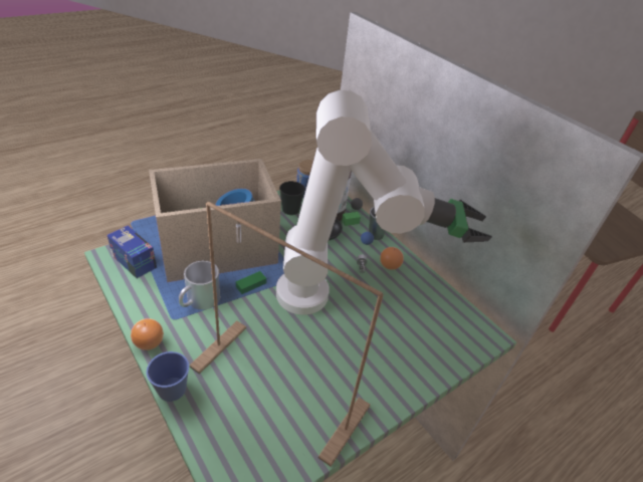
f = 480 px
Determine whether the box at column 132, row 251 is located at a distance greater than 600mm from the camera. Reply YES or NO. YES
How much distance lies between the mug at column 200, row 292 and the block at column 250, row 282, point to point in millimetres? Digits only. 146
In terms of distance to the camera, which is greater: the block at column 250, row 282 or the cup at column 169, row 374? block
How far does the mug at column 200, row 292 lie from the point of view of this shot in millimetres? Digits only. 1153
